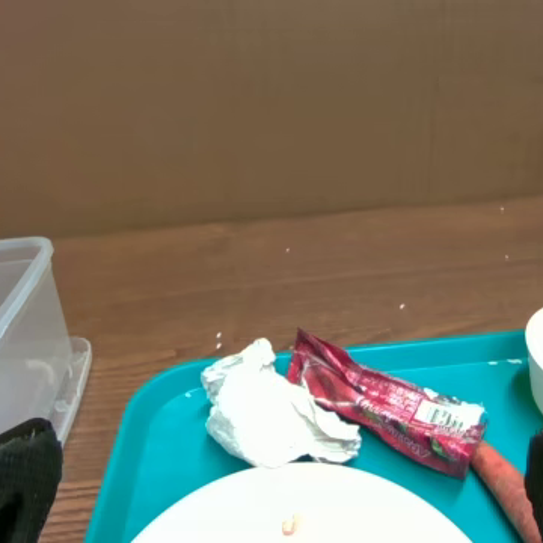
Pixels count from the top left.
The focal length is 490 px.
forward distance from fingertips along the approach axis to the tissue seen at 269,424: 0.14 meters
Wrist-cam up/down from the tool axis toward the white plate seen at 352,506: down
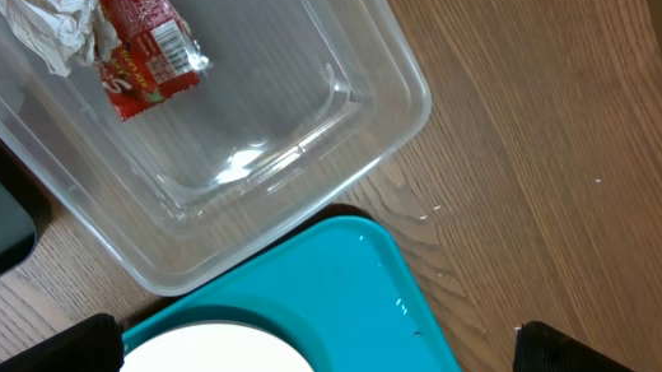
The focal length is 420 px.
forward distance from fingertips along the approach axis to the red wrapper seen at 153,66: 0.20 meters
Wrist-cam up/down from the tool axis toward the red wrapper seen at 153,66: up
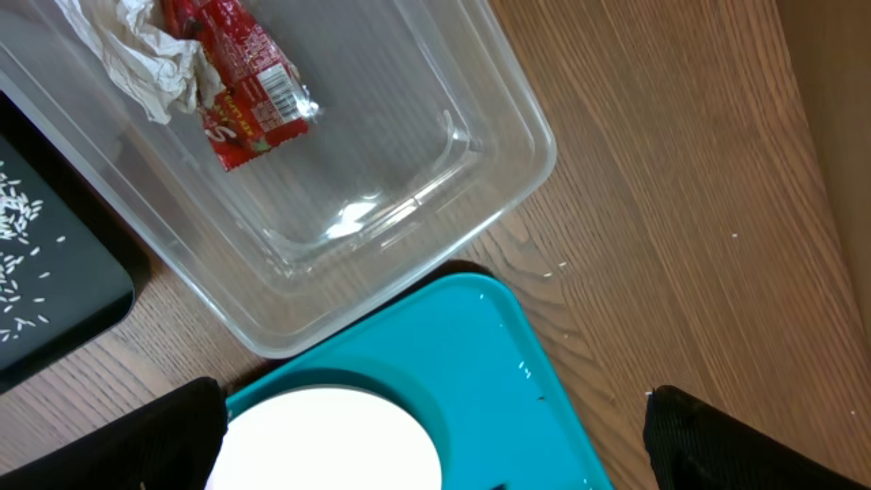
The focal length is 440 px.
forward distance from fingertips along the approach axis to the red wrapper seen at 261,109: 0.20 meters
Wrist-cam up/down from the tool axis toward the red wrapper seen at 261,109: up
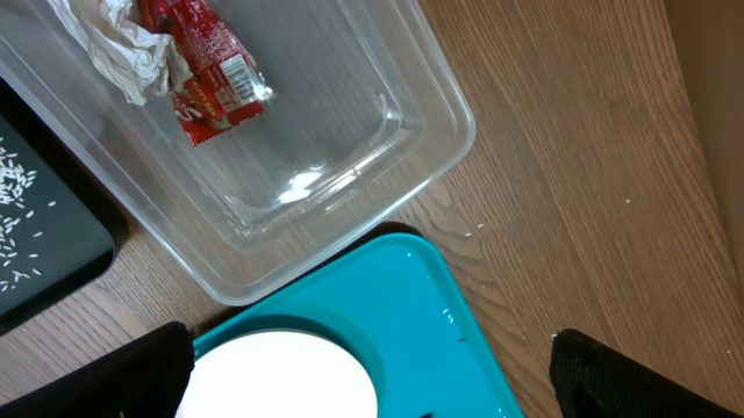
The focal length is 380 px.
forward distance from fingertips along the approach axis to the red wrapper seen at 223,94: 0.20 meters
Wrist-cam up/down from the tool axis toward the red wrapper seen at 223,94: up
